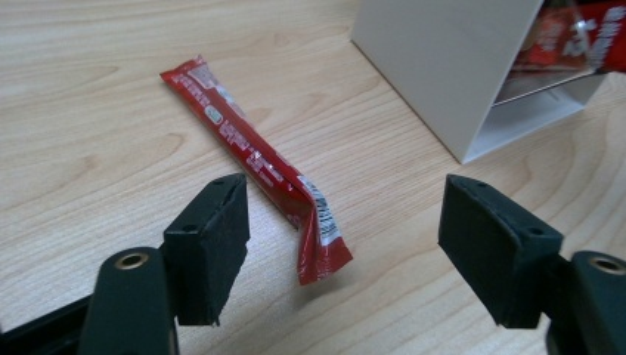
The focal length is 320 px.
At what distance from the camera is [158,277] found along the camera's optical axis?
0.202 ft

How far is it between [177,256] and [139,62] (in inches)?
6.61

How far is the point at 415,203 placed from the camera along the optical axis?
0.170 metres

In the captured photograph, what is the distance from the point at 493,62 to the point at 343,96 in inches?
3.37

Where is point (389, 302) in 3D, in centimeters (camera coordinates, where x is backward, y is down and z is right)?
(-13.9, 5.4, 3.3)

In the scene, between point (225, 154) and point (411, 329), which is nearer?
point (411, 329)

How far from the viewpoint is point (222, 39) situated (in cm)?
21.6

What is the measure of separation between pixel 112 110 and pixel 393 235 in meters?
0.160

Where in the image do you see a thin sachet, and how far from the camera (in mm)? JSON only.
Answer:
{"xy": [259, 159], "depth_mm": 157}

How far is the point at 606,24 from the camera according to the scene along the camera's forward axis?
120 millimetres

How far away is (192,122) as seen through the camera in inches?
6.86

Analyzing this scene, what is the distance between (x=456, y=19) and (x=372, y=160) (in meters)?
0.082

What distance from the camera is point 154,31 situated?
0.684 feet

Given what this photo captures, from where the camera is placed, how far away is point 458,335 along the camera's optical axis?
0.137 metres

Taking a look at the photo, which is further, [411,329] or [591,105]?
[591,105]

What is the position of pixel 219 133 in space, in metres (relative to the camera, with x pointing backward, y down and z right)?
(-0.166, -0.023, -0.049)

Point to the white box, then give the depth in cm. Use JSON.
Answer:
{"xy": [451, 67], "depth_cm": 17.2}

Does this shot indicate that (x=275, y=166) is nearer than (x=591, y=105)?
Yes

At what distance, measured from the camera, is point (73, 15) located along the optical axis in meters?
0.204
